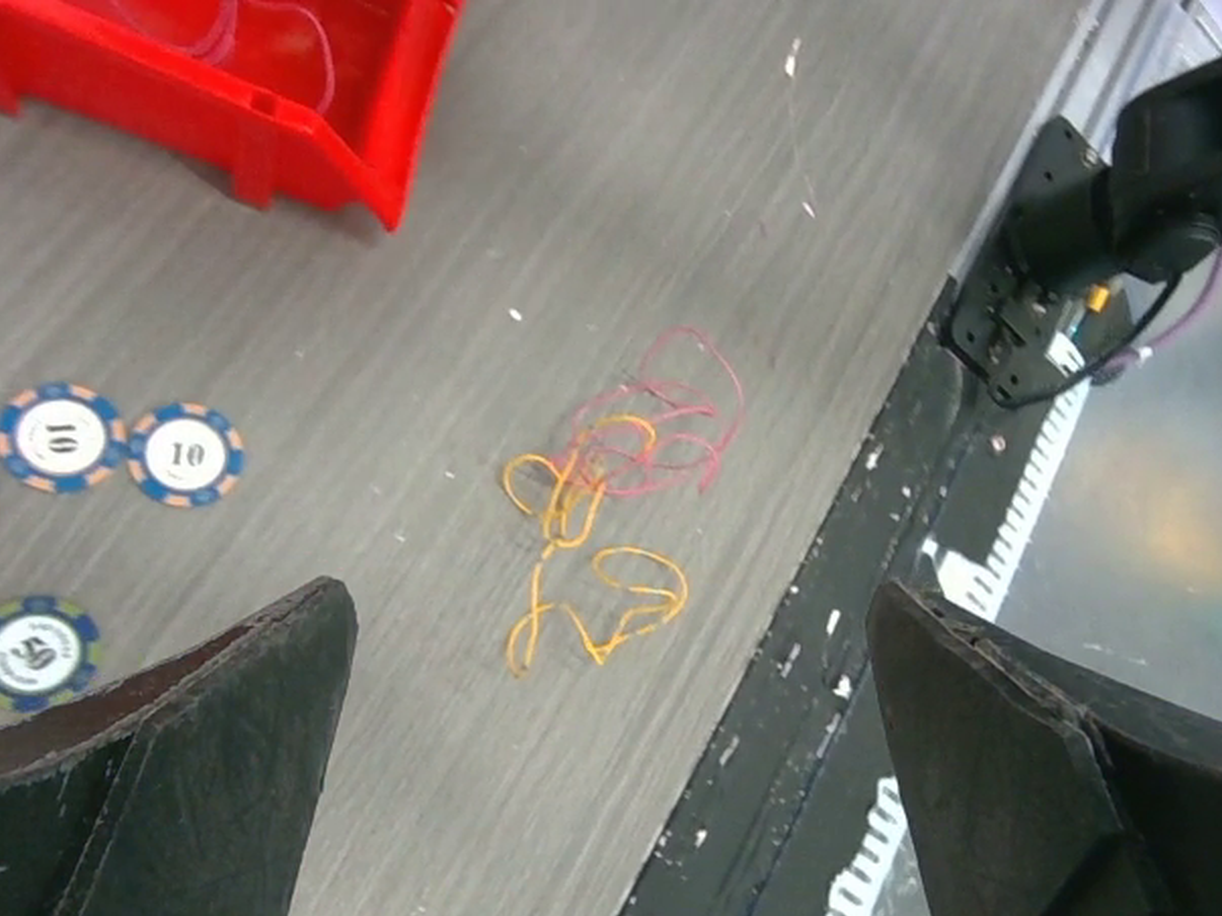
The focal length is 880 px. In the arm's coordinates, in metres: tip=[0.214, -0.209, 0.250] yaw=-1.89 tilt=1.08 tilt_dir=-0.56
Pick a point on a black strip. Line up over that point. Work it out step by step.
Black strip: at (732, 825)
Spot straight below the gripper: (395, 616)
Gap right in the image ~ 0.163 m
Gap up in the image ~ -0.099 m
Image right, in the arm's axes = (cos(yaw), sin(yaw)) = (cos(-1.89), sin(-1.89)) = (-0.314, -0.949)
Image up, in the arm's axes = (-sin(yaw), cos(yaw)) = (0.949, -0.314)
Move = gap right * image right + gap up * image up = 0.163 * (-0.314, -0.949) + (-0.099) * (0.949, -0.314) = (-0.145, -0.124) m
New position = tip + move = (0.214, -0.209) + (-0.145, -0.124) = (0.069, -0.333) m
Distance to move = sqrt((-0.145)**2 + (-0.124)**2) = 0.191 m
Lined up to begin with (within 0.02 m)? 0.191 >= 0.02, so no
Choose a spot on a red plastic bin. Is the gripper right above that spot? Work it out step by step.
Red plastic bin: at (207, 75)
Spot straight below the gripper: (395, 616)
Gap right in the image ~ -0.082 m
Gap up in the image ~ 0.172 m
Image right, in the arm's axes = (cos(yaw), sin(yaw)) = (cos(-1.89), sin(-1.89)) = (-0.314, -0.949)
Image up, in the arm's axes = (-sin(yaw), cos(yaw)) = (0.949, -0.314)
Move = gap right * image right + gap up * image up = -0.082 * (-0.314, -0.949) + 0.172 * (0.949, -0.314) = (0.189, 0.024) m
New position = tip + move = (0.214, -0.209) + (0.189, 0.024) = (0.403, -0.185) m
Distance to move = sqrt(0.189**2 + 0.024**2) = 0.191 m
Lined up (within 0.02 m)? 0.191 >= 0.02, so no
